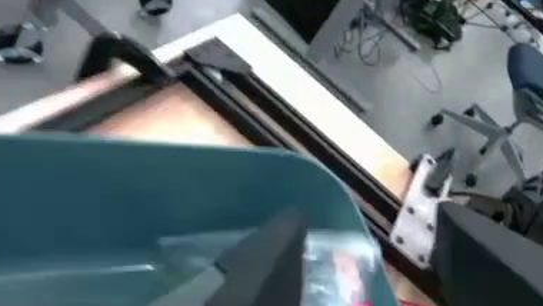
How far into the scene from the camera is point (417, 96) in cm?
260.8

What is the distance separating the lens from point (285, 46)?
2304mm

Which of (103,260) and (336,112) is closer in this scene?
(103,260)

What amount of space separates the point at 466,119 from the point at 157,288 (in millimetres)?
2427

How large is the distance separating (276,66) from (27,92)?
108.2 centimetres

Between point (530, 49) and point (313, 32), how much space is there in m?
1.157

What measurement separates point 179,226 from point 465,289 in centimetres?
29.4

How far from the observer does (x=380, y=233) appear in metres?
0.490

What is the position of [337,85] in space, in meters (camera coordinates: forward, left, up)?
(2.293, -0.337, 0.340)

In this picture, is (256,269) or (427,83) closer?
(256,269)

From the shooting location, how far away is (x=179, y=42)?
0.537m

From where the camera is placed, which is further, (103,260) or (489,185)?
(489,185)

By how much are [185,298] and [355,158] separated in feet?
1.691

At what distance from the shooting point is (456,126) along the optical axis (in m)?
2.591

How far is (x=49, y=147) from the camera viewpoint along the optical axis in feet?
0.866

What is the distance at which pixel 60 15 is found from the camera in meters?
1.685

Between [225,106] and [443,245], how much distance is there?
435 millimetres

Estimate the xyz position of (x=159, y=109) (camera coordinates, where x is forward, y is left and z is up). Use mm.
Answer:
(484, 111, 44)

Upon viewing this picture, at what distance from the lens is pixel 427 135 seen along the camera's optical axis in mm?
2392

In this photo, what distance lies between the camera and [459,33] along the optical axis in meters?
3.166

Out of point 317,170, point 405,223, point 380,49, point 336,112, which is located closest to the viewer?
point 317,170

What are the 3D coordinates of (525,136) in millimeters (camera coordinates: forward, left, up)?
(2855, -1670, 108)

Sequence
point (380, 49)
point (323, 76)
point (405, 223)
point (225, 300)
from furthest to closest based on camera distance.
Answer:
point (380, 49) → point (323, 76) → point (405, 223) → point (225, 300)
